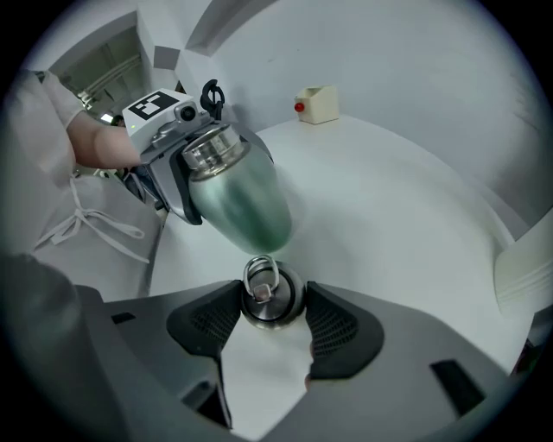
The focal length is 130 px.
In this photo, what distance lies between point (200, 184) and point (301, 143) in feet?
0.957

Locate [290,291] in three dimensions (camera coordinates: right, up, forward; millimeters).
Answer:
(10, -51, 84)

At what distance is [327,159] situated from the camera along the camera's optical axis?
0.226 m

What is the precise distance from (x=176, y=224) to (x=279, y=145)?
310 mm

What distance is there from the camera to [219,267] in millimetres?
153

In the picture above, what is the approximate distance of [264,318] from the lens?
75mm

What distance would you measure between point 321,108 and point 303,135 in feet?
0.389

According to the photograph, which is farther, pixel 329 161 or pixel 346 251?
pixel 329 161

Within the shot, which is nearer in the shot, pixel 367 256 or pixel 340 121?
pixel 367 256

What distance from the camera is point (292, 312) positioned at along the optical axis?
3.01 inches

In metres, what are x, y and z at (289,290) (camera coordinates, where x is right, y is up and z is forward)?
(0.008, -0.050, 0.084)

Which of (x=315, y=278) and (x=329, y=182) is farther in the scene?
(x=329, y=182)

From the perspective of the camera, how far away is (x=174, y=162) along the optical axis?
0.336ft

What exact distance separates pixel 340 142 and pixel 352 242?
9.34 inches

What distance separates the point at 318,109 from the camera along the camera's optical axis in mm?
306

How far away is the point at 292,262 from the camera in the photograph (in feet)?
0.447

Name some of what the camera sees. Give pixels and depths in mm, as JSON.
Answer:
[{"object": "steel lid", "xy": [276, 299], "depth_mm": 81}]

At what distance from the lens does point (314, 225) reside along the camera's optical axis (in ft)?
0.507
